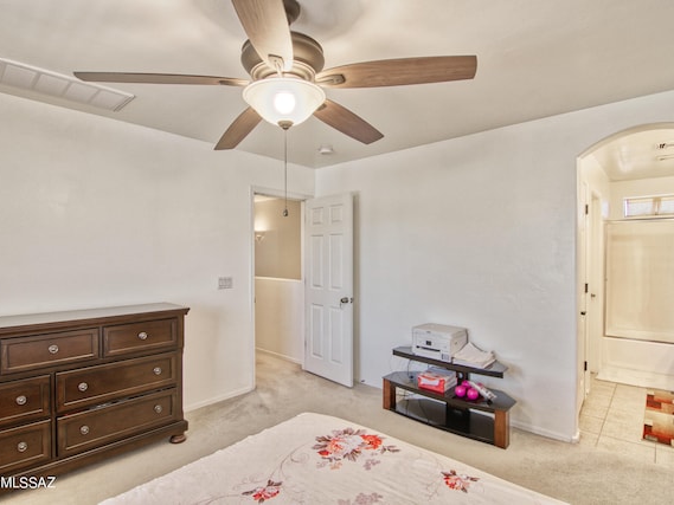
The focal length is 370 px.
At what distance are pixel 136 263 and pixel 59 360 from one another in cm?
96

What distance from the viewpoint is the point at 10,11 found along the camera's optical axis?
5.19 feet

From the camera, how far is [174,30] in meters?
1.68

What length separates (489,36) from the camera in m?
1.77

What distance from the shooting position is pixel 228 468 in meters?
1.38

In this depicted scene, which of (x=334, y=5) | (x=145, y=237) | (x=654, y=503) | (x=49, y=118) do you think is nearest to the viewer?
(x=334, y=5)

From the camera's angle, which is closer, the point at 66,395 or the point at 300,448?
the point at 300,448

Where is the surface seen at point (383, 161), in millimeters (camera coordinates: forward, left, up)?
(3885, -479, 945)

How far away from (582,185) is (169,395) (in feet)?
11.8

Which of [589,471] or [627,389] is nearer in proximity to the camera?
[589,471]

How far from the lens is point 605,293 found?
192 inches

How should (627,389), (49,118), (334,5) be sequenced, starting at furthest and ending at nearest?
(627,389) > (49,118) > (334,5)

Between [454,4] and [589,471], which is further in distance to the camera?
[589,471]

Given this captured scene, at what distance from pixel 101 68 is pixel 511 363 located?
346cm

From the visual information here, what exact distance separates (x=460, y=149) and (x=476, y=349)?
68.5 inches

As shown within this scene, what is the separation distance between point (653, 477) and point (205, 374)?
3352 mm

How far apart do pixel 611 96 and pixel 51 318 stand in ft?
12.7

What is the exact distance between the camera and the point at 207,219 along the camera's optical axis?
345cm

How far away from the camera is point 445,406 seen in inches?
132

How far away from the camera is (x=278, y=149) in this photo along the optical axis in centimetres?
368

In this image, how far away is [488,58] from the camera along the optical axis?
1.98 meters

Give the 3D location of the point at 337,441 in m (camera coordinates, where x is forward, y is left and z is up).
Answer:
(1.59, 0.00, -0.80)

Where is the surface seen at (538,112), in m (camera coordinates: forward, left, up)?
(2.75, -1.47, 1.02)
